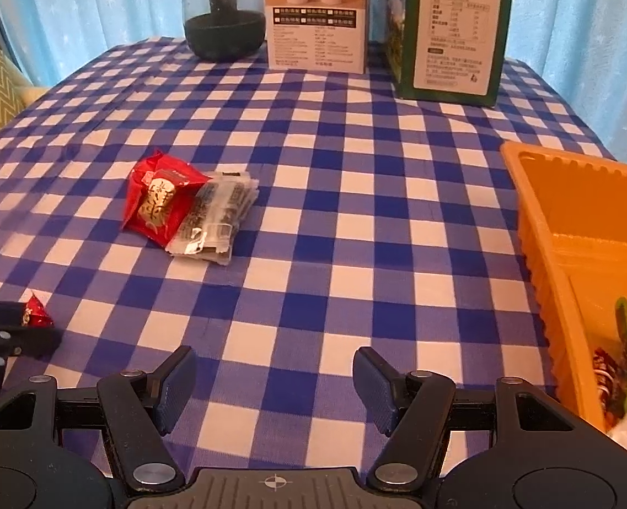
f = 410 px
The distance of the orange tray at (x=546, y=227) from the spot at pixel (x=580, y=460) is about 0.193m.
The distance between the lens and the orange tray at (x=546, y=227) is 0.217m.
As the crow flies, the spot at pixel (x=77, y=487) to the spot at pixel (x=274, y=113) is 0.429m.
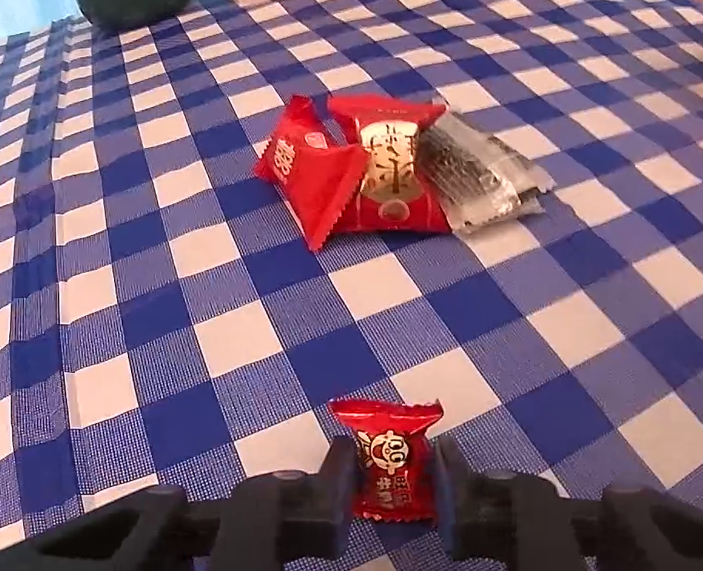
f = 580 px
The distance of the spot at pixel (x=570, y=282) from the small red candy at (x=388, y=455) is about 0.115m.
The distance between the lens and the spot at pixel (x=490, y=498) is 0.096m.
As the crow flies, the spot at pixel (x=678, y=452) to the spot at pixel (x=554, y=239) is 0.106m.
